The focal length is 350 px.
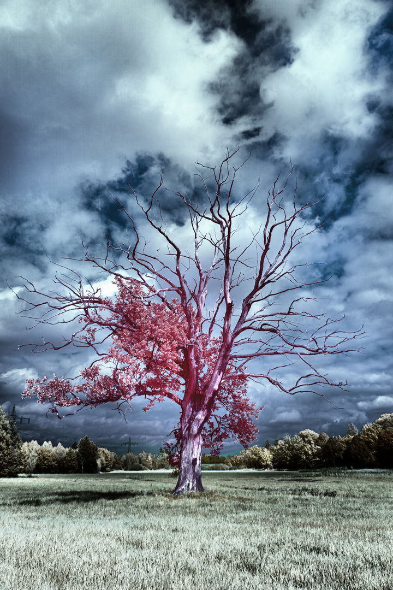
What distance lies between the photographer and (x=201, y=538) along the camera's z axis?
5574 millimetres

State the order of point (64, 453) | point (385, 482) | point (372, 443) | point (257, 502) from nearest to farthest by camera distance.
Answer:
point (257, 502) < point (385, 482) < point (372, 443) < point (64, 453)

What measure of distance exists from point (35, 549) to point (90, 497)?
895 centimetres

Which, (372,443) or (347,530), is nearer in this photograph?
(347,530)

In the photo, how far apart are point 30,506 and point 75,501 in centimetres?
146

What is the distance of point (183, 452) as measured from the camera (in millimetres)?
14102

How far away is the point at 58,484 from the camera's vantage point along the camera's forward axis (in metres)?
21.2

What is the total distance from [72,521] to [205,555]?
13.7ft

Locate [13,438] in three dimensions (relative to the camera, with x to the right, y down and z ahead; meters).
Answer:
(-18.70, 14.63, 36.22)

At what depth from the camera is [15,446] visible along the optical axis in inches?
1446

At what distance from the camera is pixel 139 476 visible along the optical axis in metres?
32.4

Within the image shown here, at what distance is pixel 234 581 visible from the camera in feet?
11.9

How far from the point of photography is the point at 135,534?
232 inches

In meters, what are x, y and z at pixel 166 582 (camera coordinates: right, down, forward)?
(-0.30, 2.93, 3.62)

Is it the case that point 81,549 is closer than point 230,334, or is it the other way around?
point 81,549

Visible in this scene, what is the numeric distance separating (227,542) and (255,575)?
1.66 meters

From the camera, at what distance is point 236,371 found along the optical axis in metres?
15.3

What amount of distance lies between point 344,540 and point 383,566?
4.69 ft

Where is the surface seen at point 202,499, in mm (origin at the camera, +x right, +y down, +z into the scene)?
(203, 6622, 11492)

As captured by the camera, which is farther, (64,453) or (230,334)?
(64,453)

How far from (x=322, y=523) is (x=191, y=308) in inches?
414

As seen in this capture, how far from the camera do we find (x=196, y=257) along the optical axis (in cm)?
1764

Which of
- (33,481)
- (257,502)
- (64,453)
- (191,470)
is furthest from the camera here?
(64,453)
